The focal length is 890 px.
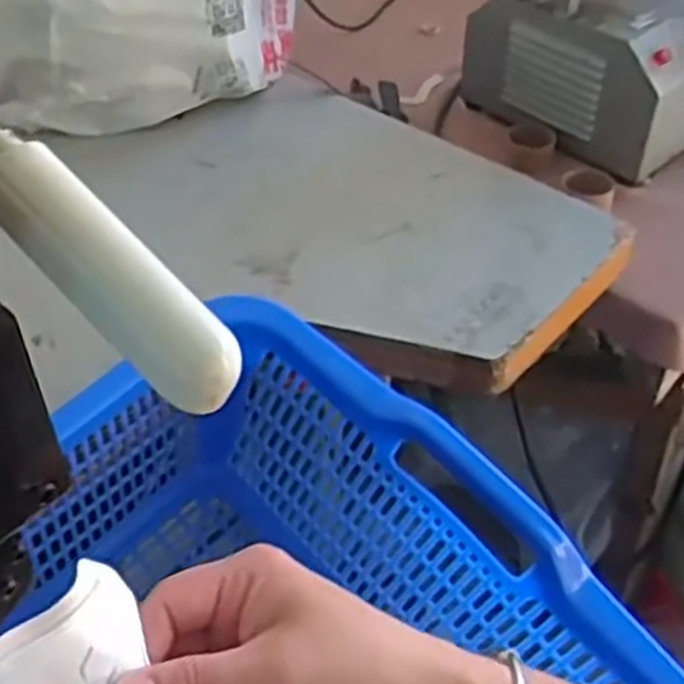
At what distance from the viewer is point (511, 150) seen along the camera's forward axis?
781mm

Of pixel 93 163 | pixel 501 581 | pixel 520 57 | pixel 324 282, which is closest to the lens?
pixel 501 581

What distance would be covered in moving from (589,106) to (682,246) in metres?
0.14

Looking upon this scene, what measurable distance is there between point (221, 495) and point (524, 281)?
0.27m

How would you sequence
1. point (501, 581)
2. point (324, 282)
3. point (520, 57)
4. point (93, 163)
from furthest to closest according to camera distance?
1. point (520, 57)
2. point (93, 163)
3. point (324, 282)
4. point (501, 581)

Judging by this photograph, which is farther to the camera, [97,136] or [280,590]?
[97,136]

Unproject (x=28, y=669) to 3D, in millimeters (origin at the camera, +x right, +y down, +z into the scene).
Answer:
(-103, 106, 298)

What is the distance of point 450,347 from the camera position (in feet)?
1.91

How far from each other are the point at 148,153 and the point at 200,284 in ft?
0.55

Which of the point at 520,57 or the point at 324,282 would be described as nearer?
the point at 324,282

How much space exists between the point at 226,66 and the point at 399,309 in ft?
0.91

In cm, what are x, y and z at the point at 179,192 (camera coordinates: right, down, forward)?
(-12.9, -11.9, 69.3)

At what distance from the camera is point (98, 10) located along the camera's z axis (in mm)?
641

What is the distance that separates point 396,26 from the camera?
0.96 meters

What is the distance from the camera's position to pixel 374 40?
0.94 metres

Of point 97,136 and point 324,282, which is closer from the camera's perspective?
point 324,282

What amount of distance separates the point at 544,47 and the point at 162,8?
0.33m

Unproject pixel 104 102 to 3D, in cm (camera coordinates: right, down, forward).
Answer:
(-20.2, -20.4, 72.9)

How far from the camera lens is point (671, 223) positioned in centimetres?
74.1

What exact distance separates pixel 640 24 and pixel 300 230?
1.088ft

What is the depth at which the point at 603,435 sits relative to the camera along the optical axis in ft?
3.13

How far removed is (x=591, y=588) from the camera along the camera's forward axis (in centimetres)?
51.8

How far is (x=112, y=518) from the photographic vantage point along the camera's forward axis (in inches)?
24.57
